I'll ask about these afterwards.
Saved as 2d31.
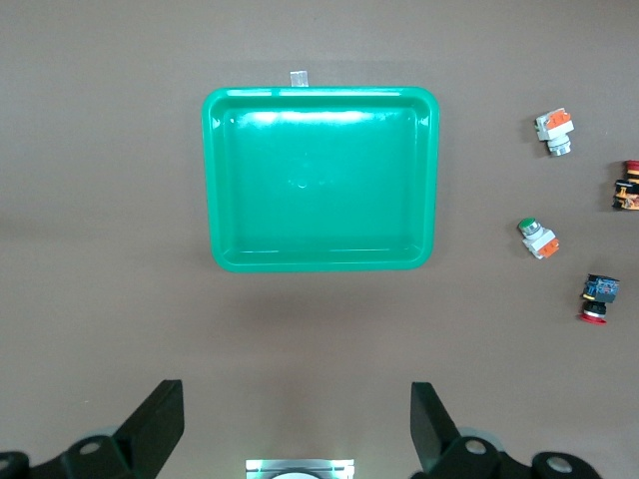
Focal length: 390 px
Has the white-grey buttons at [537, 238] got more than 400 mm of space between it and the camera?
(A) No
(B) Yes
(B)
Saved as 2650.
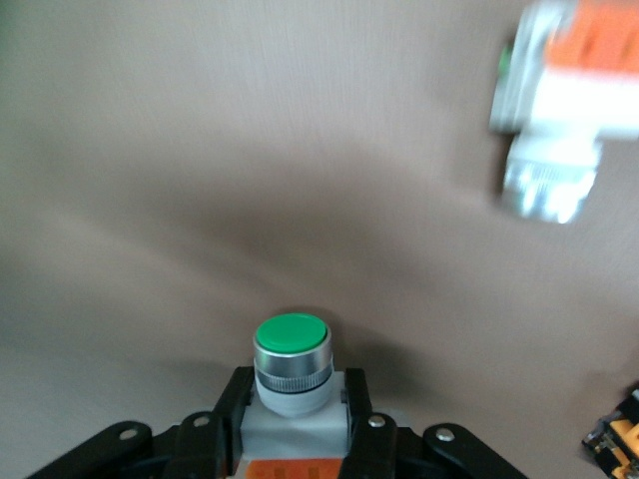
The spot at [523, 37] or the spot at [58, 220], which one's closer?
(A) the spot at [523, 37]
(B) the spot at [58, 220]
(A)
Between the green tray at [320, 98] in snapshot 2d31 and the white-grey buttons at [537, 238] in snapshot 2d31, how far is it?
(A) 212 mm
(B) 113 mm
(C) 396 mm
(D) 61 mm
(C)
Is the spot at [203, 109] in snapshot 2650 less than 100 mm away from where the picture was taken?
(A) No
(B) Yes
(A)
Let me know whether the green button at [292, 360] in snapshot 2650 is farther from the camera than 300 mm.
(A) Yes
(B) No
(B)
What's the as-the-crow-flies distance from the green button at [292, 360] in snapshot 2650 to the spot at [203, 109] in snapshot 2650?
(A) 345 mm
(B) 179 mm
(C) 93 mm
(C)
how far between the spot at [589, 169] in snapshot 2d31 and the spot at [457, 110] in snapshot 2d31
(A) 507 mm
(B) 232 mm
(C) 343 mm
(B)
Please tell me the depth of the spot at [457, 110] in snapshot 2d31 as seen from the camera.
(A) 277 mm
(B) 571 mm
(B)
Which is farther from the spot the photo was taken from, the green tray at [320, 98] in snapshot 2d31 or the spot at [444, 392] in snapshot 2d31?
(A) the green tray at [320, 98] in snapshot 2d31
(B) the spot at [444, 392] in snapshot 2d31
(B)
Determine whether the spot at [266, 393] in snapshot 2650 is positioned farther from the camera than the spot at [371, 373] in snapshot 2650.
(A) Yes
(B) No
(B)
